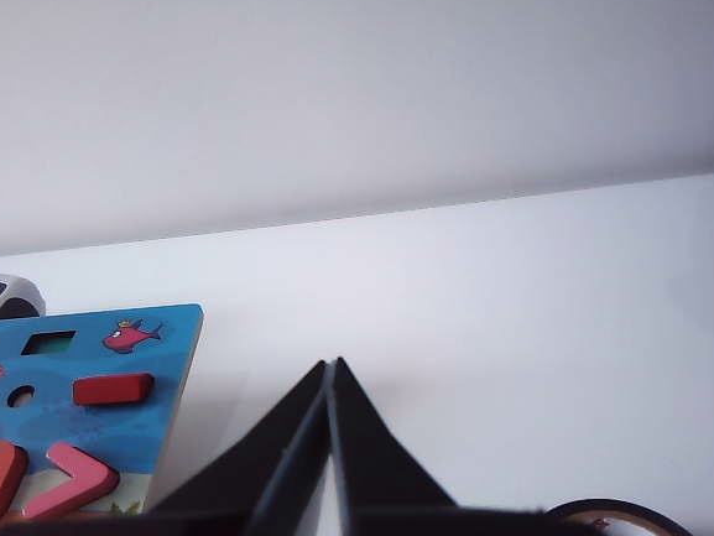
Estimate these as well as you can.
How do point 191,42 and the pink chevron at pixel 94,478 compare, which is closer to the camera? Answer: The pink chevron at pixel 94,478
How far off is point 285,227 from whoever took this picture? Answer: Approximately 54 centimetres
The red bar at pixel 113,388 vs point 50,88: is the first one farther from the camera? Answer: No
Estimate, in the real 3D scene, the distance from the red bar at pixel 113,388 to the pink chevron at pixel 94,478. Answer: Approximately 4 centimetres
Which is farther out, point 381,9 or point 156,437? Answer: Point 381,9
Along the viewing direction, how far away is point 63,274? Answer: Approximately 51 centimetres
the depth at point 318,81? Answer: Approximately 50 centimetres
